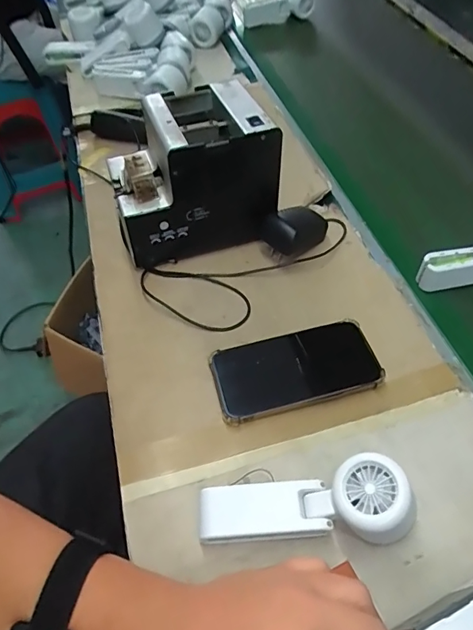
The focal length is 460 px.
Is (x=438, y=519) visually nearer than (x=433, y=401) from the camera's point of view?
Yes

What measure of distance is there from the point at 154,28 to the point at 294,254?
582 mm

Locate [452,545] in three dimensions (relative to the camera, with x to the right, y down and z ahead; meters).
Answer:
(0.172, 0.184, 0.363)

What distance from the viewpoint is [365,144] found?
2.963 feet

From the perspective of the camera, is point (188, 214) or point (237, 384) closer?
point (237, 384)

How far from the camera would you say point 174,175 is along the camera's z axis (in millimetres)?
475

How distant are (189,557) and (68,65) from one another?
39.97 inches

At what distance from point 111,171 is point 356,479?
457mm

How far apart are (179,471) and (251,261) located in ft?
0.909

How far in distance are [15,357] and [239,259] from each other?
118.6cm

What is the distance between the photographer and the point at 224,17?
0.992 meters

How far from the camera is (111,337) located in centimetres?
49.0

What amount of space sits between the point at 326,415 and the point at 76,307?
0.784 m

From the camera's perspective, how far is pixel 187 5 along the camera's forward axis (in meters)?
1.003

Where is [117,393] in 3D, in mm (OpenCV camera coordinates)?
(-117, 77, 448)

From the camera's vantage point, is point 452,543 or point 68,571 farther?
point 452,543

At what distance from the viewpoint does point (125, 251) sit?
577 millimetres

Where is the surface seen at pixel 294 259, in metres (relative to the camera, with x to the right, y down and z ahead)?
(0.072, -0.068, 0.559)

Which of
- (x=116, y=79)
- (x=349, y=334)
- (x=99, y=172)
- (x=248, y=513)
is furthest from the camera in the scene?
(x=116, y=79)

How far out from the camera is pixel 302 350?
1.544 ft

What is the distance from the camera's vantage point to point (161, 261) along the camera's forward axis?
0.560 metres

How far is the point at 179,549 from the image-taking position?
0.361m

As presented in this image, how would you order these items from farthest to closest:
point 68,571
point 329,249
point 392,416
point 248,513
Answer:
point 329,249 → point 392,416 → point 248,513 → point 68,571
